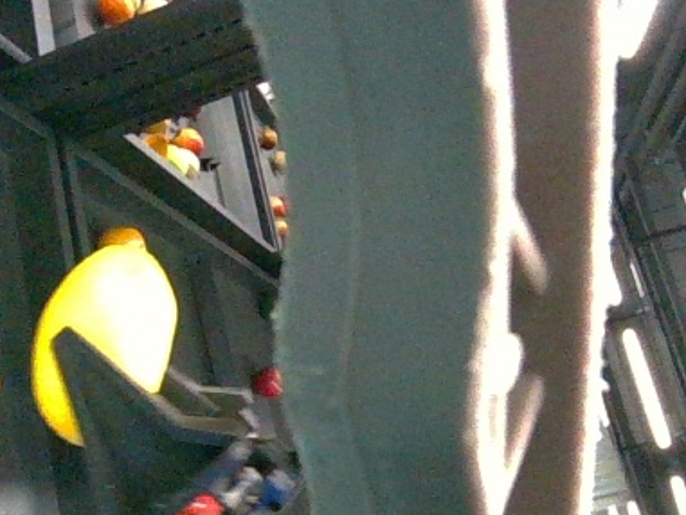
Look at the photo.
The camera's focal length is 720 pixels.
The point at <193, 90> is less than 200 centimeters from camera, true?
yes
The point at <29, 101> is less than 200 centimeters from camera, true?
yes
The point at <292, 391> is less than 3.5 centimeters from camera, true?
no
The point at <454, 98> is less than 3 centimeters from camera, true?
no
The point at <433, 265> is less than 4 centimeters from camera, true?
no
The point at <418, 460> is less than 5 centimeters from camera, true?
no
